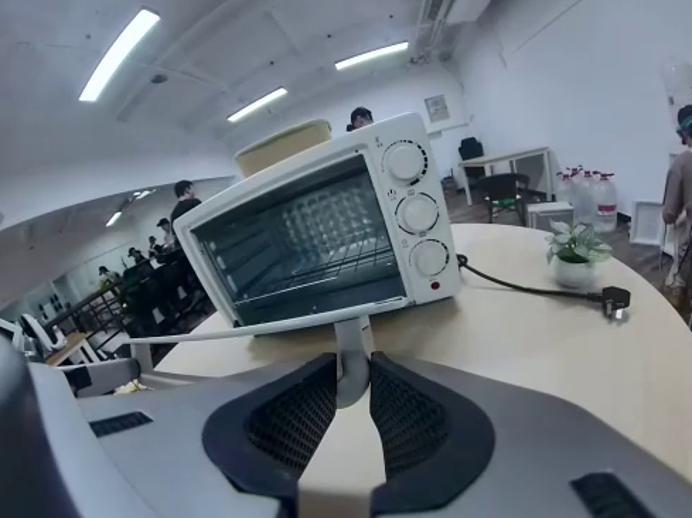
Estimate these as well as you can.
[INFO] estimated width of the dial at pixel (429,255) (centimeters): 5
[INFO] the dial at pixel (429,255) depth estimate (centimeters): 27
